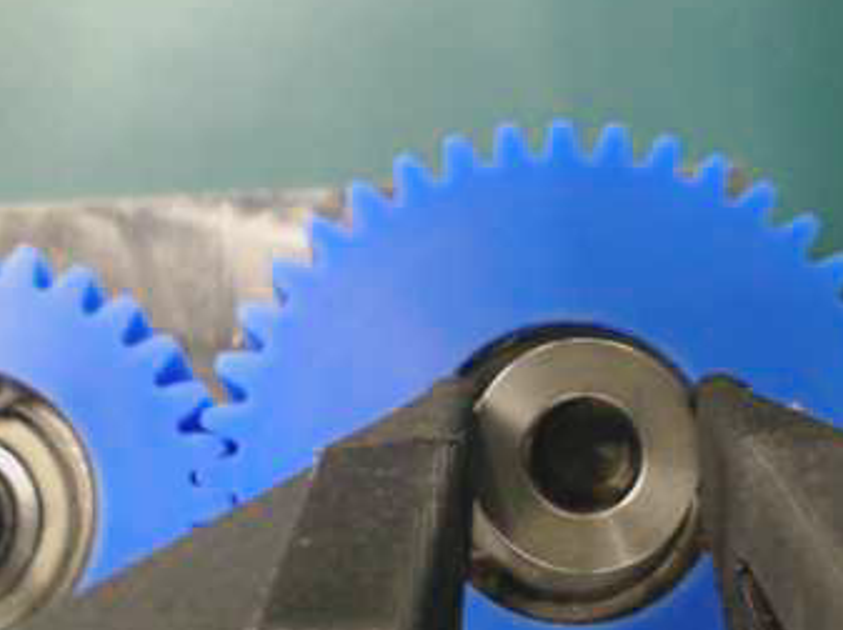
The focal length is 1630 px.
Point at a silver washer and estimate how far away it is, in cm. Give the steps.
Location: (581, 506)
Edge pixels: (585, 336), (585, 621)
Size in the image = 621 - 336 = 285 px
True size: about 3.2 cm
Distance from the camera = focal length * true size / size in the image = 1630 * 3.2 / 285 = 18.3 cm
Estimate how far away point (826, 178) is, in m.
0.266
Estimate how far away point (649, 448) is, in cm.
18.2
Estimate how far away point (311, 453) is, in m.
0.182
